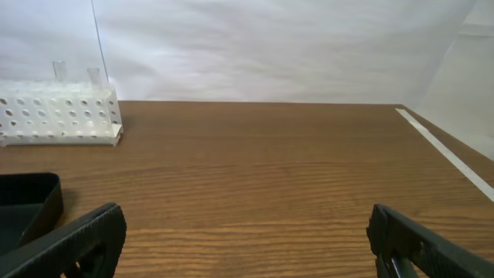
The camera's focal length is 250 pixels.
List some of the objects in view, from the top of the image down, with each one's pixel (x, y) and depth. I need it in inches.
clear test tube: [59, 68]; 20.8 in
white test tube rack: [59, 112]; 15.8 in
black plastic bin: [31, 205]; 12.1 in

